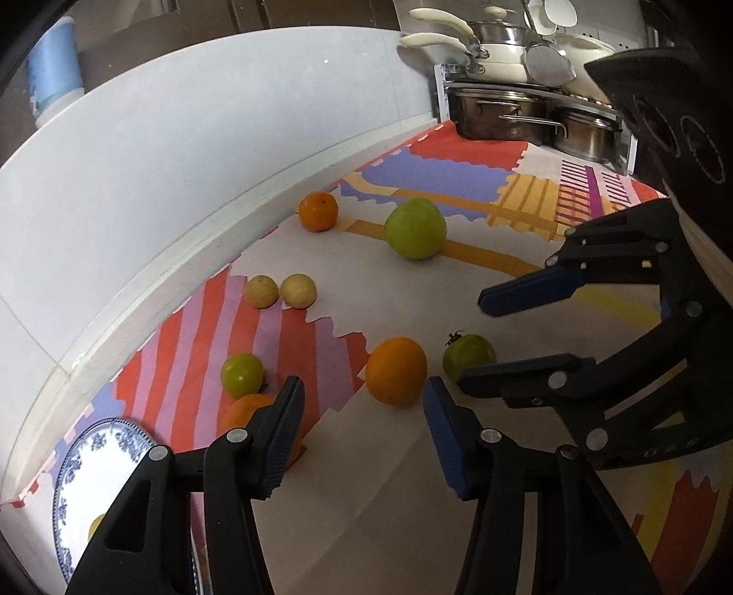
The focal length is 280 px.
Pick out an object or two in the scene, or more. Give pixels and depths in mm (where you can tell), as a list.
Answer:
- small green fruit (241, 375): 152 mm
- blue-patterned plate (98, 462)
- orange (396, 371): 132 mm
- table (366, 494): 114 mm
- small green tomato (469, 357): 130 mm
- large green apple (414, 229): 197 mm

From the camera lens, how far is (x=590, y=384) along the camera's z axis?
0.066 metres

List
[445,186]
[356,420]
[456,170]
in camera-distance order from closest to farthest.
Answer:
[356,420]
[445,186]
[456,170]

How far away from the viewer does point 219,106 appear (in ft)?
0.644

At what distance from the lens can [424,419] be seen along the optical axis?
0.136 m

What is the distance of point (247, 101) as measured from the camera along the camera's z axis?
0.216 metres

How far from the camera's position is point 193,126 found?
0.187 m

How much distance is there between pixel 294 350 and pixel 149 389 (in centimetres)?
13.9

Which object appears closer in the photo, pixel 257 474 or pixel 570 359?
pixel 257 474

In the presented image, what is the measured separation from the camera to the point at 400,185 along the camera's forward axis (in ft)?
1.095

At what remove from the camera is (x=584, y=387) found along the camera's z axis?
0.068m

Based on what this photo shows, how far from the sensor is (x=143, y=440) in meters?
0.135

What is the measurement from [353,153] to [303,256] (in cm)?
19.9

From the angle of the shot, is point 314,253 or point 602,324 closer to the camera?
point 602,324

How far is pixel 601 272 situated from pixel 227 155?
317 millimetres

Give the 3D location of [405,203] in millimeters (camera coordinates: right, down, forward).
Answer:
(32, -83, 203)

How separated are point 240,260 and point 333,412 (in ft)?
0.628

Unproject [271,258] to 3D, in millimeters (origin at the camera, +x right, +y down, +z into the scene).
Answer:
(-90, -52, 263)
